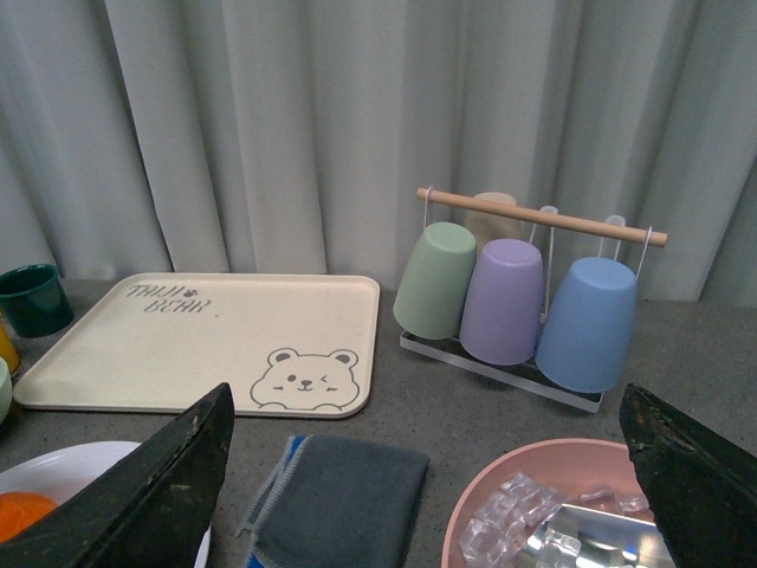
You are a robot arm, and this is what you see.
- How far apart are the jaw tips and the cup rack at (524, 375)? No need to be exact.
- About 43 centimeters.
